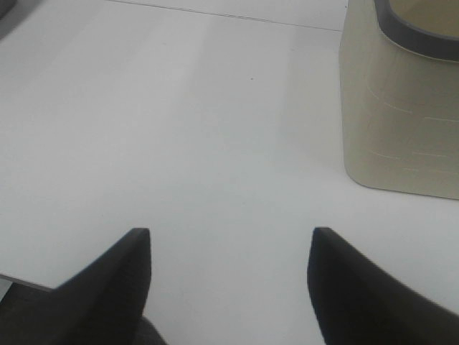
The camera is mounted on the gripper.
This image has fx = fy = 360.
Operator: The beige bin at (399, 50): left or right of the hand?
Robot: Right
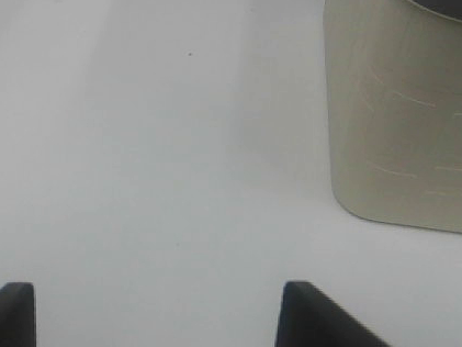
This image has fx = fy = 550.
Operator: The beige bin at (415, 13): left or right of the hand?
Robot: Right
